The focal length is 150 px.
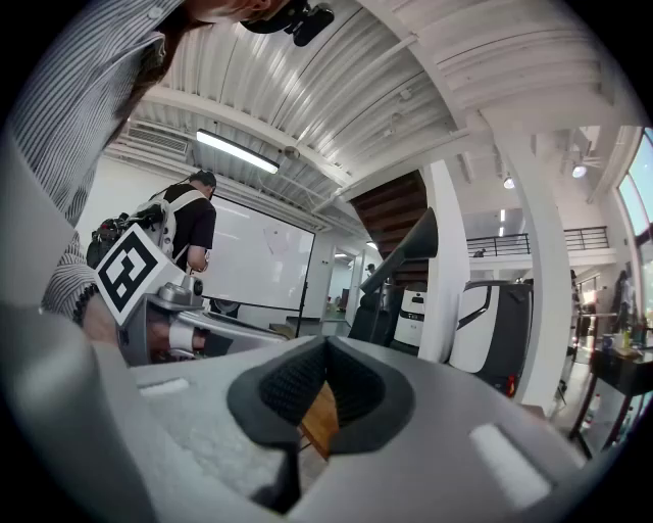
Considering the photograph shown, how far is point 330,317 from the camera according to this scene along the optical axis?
423.8 cm

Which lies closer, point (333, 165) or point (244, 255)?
point (244, 255)

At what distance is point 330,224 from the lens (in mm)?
3623

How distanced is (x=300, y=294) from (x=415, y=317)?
5.035ft

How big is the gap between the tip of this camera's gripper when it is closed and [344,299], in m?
4.569

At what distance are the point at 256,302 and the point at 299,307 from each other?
482 millimetres

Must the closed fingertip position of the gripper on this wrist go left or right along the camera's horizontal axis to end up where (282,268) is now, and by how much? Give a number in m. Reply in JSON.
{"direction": "left", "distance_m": 0.477}

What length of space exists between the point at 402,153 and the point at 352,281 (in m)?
3.477

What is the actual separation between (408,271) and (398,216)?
4.220 ft

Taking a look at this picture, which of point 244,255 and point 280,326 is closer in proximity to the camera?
point 244,255

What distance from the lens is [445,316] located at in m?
1.333

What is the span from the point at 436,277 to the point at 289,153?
6.803 feet

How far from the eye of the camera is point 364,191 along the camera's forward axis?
2286 mm

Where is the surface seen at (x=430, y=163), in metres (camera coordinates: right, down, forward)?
(1.208, -1.156, 1.451)

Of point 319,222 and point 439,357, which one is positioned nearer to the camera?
point 439,357

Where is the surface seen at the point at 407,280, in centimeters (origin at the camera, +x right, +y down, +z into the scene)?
(179.5, 42.0, 324.1)

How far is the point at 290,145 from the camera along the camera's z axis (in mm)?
1720

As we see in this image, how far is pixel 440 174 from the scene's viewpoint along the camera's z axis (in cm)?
173.1

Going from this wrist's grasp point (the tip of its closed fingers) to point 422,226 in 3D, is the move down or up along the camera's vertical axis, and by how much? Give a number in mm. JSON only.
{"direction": "up", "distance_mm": 151}

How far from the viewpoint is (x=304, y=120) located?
4.869ft

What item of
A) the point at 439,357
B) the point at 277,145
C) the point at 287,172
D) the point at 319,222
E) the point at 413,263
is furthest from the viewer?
the point at 319,222

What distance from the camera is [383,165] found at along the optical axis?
1.737m

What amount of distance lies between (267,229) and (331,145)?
1464 millimetres

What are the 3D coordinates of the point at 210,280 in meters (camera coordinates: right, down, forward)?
(-1.055, 0.168, 1.193)

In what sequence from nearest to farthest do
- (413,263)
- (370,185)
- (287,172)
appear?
(370,185) → (287,172) → (413,263)

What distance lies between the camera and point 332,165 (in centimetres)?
213.0

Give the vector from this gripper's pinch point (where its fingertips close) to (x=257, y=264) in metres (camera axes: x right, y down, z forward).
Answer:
(-0.688, -0.030, 1.343)
